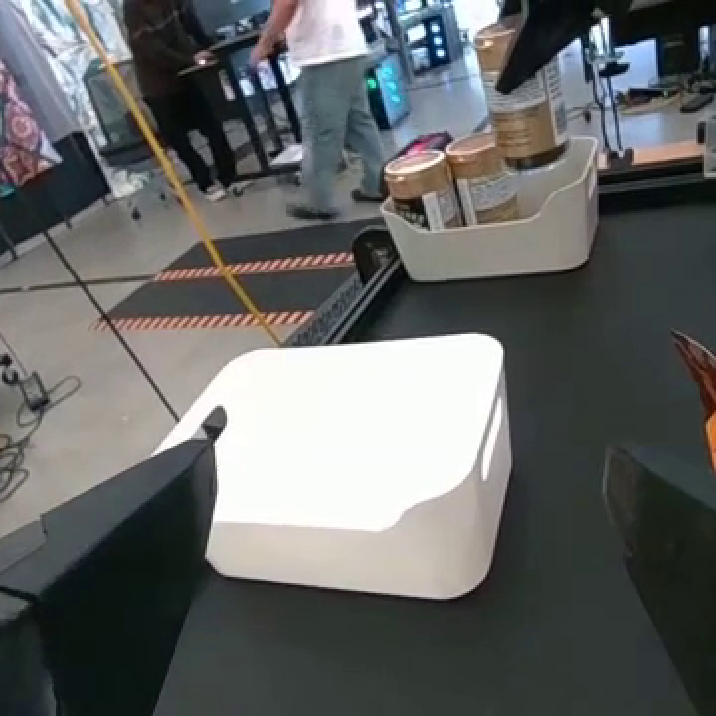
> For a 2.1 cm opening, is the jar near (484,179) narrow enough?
No.
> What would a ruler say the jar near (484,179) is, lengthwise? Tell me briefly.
About 8.4 cm, I think.
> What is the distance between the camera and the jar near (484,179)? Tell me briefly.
Close to 58.4 cm.
